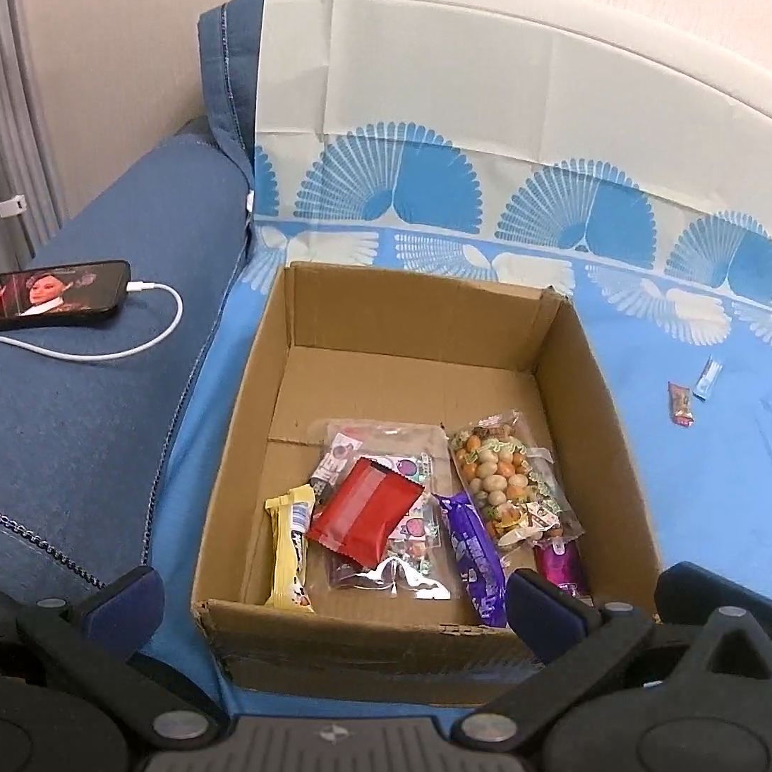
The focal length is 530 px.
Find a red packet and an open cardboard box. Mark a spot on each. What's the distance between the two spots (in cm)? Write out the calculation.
Red packet: at (363, 514), depth ≈ 37.5 cm
Open cardboard box: at (614, 425), depth ≈ 36.2 cm
Gap in the image plane ≈ 20.3 cm
Depth gap = 37.5 − 36.2 = 1.3 cm
Total distance = √(gap in the image plane² + depth gap²) = √(20.3² + 1.3²) = 20.3 cm
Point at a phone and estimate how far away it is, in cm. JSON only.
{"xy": [42, 302], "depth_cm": 36.0}
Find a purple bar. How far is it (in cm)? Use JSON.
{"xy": [474, 559], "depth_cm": 36.1}
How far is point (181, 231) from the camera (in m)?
0.51
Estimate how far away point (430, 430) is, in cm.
44.8
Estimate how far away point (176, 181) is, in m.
0.57
